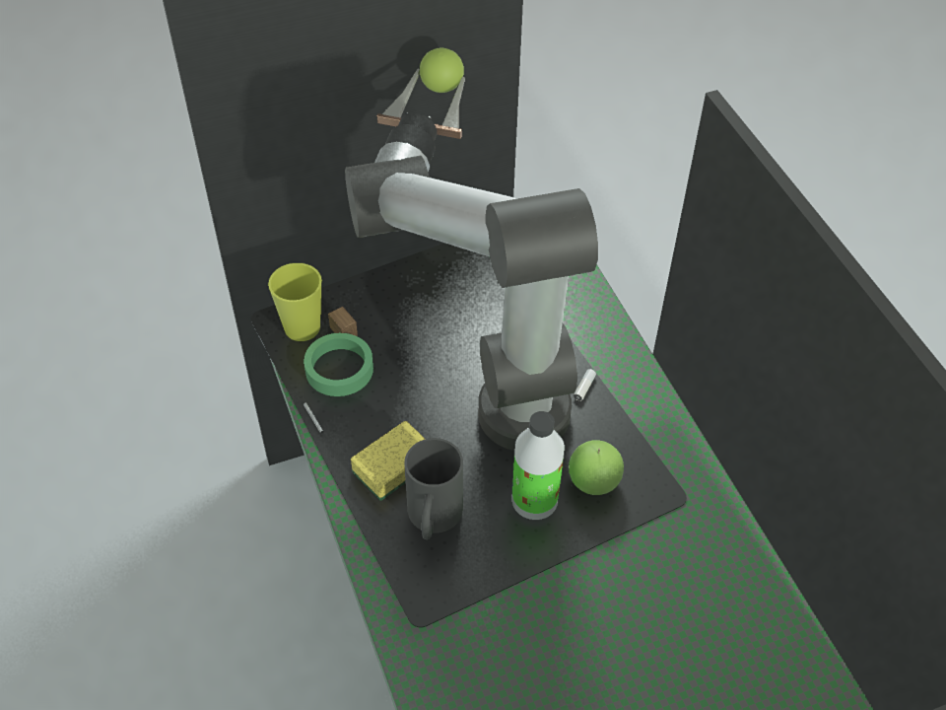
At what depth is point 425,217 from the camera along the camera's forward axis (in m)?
1.480

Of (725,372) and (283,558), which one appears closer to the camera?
(725,372)

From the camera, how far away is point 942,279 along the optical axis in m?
2.857

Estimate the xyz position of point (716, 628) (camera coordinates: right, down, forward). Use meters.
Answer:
(0.299, 0.335, 1.432)

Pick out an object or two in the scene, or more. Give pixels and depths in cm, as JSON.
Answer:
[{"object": "bottle", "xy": [537, 467], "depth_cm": 143.1}, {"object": "cup", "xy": [302, 312], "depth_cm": 165.1}]

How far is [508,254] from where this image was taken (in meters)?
1.289

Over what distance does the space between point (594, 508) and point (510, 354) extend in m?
0.238

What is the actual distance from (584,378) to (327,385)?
362 millimetres

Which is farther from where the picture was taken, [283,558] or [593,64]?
[593,64]

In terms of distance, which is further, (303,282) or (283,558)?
(283,558)

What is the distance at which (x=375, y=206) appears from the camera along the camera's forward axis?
5.178 ft

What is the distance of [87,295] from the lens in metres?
2.800

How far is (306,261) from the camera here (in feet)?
6.838

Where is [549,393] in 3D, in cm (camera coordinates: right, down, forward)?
(10.0, 5.1, 152.3)

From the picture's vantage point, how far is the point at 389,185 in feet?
5.129

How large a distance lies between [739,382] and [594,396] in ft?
1.149

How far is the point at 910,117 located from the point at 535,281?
2.298 metres

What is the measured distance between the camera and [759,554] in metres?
1.497
